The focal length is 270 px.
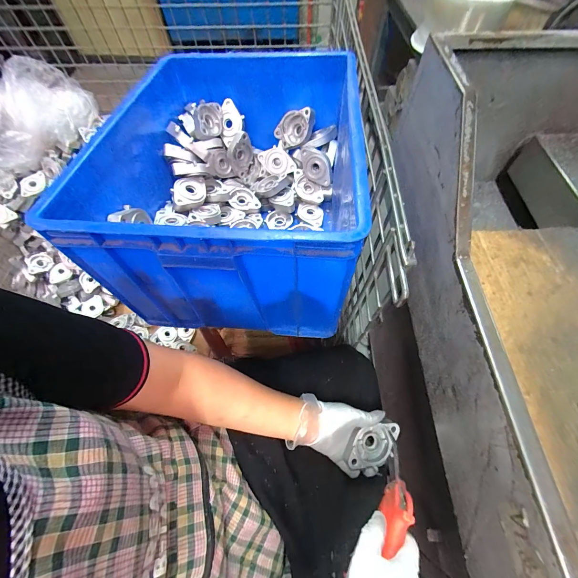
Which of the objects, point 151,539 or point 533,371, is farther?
point 533,371

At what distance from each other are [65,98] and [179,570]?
127.8 centimetres

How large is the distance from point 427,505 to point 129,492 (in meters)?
0.62

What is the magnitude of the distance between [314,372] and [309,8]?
1.12 metres

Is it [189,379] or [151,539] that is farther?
[189,379]

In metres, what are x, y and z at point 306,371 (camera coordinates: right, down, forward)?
(0.031, 0.148, 0.488)

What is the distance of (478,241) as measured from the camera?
358 mm

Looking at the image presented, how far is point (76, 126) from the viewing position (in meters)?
0.95

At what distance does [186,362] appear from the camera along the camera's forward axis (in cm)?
36.2

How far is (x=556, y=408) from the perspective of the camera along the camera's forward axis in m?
0.26

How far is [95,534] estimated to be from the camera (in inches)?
7.18

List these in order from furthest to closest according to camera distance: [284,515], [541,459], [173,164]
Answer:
[173,164], [284,515], [541,459]

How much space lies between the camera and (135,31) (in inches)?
32.85

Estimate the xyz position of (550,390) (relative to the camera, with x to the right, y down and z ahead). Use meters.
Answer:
(0.254, 0.099, 0.265)

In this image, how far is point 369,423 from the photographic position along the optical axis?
1.454 feet

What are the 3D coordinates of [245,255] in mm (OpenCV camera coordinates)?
(-53, -40, 331)

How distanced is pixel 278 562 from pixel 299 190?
0.72 m

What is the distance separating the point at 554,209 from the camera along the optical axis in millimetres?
436

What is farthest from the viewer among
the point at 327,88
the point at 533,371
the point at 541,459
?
the point at 327,88

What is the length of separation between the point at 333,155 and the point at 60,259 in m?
1.03

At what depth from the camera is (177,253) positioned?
33.5 centimetres

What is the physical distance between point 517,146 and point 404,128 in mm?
258

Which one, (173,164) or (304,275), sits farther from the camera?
(173,164)
